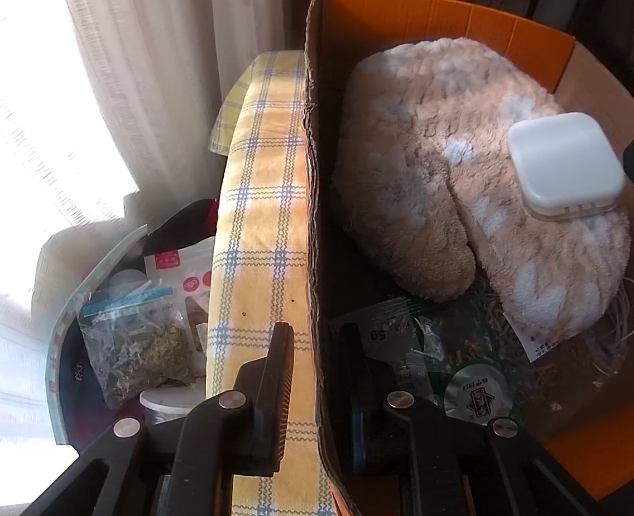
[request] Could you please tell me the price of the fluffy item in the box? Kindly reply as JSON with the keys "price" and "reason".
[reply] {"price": null, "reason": "The price can't be told from the photo."}
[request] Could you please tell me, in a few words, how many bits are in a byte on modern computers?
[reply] Eight bits.
[request] Work out whether the open cardboard box seen at (479,18) or the point seen at (479,396) is the more distant one.
[reply] Probably the open cardboard box.
[request] If you stretched a string from the open cardboard box seen at (479,18) straight to the spot at (151,138), how long would it be, in centimeters?
[reply] Estimated: 37.6 cm.
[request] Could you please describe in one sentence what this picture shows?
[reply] A two-jawed black gripper is held over an open cardboard box containing a fluffy peach-coloured item, a white case and some packets, next to a yellow plaid cloth and a container of bagged items by a bright curtained window.
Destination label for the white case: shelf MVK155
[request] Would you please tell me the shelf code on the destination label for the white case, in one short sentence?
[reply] The shelf code is MVK155.
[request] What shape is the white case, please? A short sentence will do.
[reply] It is a square with rounded corners.
